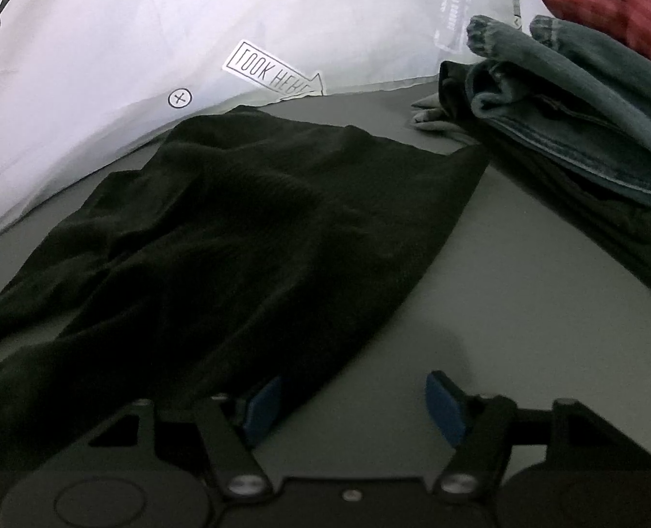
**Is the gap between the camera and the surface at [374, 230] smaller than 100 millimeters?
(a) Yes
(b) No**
(b) No

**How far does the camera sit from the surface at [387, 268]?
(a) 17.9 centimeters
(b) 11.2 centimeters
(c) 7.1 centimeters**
(a) 17.9 centimeters

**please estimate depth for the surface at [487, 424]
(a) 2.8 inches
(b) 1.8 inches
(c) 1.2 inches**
(a) 2.8 inches

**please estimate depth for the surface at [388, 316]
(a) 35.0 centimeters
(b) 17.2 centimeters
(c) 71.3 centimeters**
(b) 17.2 centimeters

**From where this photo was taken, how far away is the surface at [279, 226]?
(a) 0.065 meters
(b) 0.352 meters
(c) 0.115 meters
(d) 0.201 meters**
(d) 0.201 meters

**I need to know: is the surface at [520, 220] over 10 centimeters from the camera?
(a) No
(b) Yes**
(b) Yes

